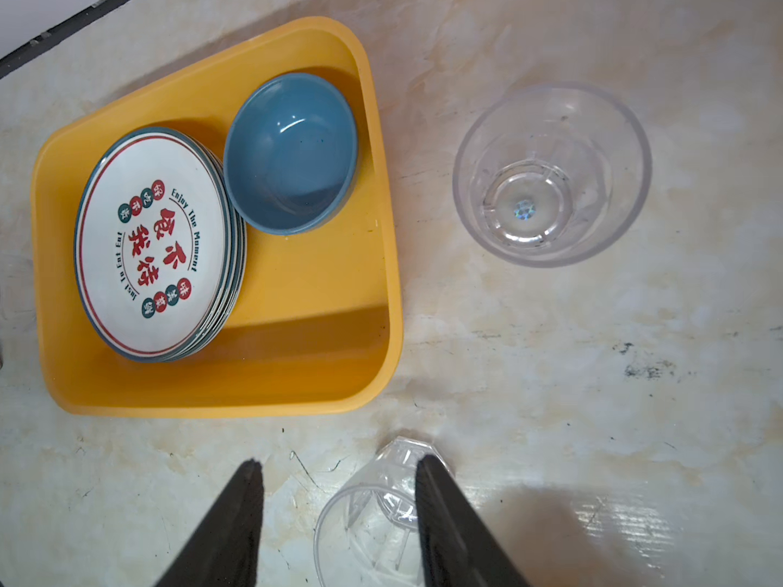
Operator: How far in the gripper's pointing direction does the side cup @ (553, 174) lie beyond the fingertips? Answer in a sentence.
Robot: The remaining forward travel before the fingers are even with the side cup @ (553, 174) is 0.190 meters.
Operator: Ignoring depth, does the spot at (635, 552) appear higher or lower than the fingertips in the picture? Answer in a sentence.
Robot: In the picture, the spot at (635, 552) appears lower than the fingertips.
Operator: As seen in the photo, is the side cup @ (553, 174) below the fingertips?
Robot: No.
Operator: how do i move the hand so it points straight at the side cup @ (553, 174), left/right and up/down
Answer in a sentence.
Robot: You point straight at the side cup @ (553, 174) after moving 0.152 meters to the right and 0.028 meters up.
